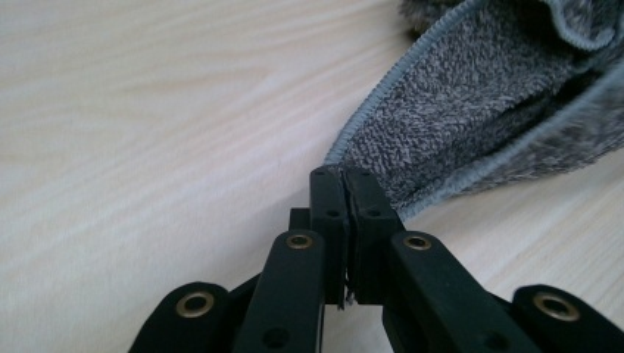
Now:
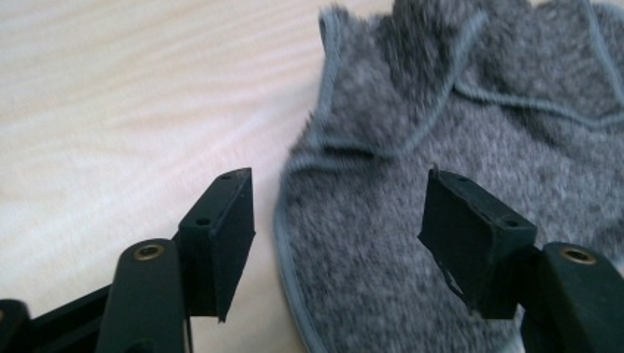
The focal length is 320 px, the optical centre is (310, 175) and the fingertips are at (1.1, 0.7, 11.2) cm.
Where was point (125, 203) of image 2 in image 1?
[129, 164]
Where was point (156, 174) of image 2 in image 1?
[163, 135]
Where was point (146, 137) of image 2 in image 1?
[152, 101]
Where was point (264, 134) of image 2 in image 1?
[277, 98]
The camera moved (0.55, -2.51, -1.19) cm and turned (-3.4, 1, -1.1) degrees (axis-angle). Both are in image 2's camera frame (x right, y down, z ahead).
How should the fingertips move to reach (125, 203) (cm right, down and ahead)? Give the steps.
In image 1: (129, 164)
Lens distortion: small
With the camera's turn undone = (129, 164) rotated by (3.4, -1, 1.1) degrees = (121, 141)
Shift in y = 141 − 203 = -62 px
Pixels from centre = 141 − 175 = -34 px
Depth = (focal length × move down − pixels from centre × move ahead) ÷ shift = (320 × (-2.51) − (-34) × (-1.19)) ÷ (-62) = (-803.2 − 40.46) ÷ (-62) = -843.66 ÷ (-62) = 13.6 cm
Right of the camera = (x − centre x) × depth ÷ focal length = (125 − 310) × 13.6 ÷ 320 = -7.9 cm
Down from the camera = (y − centre y) × depth ÷ focal length = (203 − 175) × 13.6 ÷ 320 = 1.2 cm
From the fingertips = (right, down, depth) − fingertips = (-7.9, 1.2, 13.6) − (1.1, 0.7, 11.2) = (-9.0, 0.5, 2.4) cm
Between the fingers? no
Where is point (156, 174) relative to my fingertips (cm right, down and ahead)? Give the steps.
In image 1: (163, 135)
Lens distortion: small
With the camera's turn undone = (163, 135) rotated by (3.4, -1, 1.1) degrees = (156, 112)
Shift in y = 112 − 174 = -62 px
Pixels from centre = 112 − 175 = -63 px
Depth = (focal length × move down − pixels from centre × move ahead) ÷ shift = (320 × (-2.51) − (-63) × (-1.19)) ÷ (-62) = (-803.2 − 74.97) ÷ (-62) = -878.17 ÷ (-62) = 14.2 cm
Right of the camera = (x − centre x) × depth ÷ focal length = (156 − 310) × 14.2 ÷ 320 = -6.8 cm
Down from the camera = (y − centre y) × depth ÷ focal length = (174 − 175) × 14.2 ÷ 320 = 0.0 cm
From the fingertips = (right, down, depth) − fingertips = (-6.8, 0.0, 14.2) − (1.1, 0.7, 11.2) = (-7.9, -0.7, 3.0) cm
Between the fingers? no
